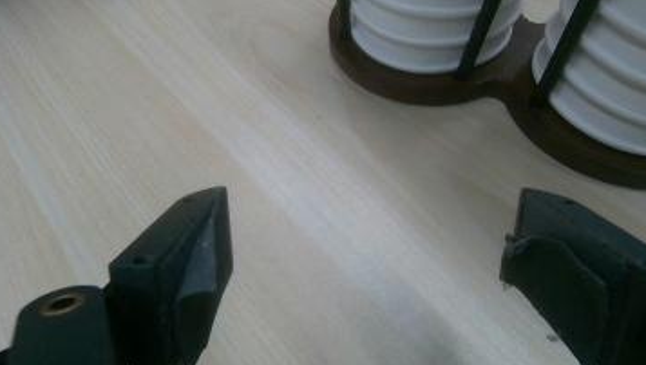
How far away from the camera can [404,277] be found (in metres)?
0.152

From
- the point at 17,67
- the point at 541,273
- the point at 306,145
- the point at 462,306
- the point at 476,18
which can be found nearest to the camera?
the point at 541,273

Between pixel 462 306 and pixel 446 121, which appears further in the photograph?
pixel 446 121

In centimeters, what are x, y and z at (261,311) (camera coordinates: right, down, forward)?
(-2.3, 4.9, 14.9)

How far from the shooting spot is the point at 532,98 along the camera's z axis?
177 millimetres

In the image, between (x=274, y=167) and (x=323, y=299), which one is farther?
(x=274, y=167)

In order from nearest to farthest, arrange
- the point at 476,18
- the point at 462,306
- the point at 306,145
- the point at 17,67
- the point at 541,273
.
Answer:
1. the point at 541,273
2. the point at 462,306
3. the point at 476,18
4. the point at 306,145
5. the point at 17,67

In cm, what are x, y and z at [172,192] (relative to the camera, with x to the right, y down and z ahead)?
(-6.9, 0.5, 18.2)

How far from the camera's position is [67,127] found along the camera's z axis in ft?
0.691

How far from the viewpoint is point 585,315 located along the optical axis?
7.1cm

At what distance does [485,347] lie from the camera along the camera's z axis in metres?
0.135

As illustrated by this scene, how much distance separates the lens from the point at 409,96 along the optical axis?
19.5 centimetres

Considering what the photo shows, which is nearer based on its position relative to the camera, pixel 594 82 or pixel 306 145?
pixel 594 82

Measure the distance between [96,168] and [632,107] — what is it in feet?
0.770

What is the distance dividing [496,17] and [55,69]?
0.806 ft

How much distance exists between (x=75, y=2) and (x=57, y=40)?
4.2 cm

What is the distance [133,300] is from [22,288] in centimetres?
13.6

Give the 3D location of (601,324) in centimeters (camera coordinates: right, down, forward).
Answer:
(4.9, 2.5, 6.7)

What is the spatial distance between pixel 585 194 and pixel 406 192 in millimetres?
76

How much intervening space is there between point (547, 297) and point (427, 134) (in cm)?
11.7

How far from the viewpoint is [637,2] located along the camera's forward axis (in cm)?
12.6

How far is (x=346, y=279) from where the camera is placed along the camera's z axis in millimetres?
153

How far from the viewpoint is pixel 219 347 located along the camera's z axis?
14.3cm
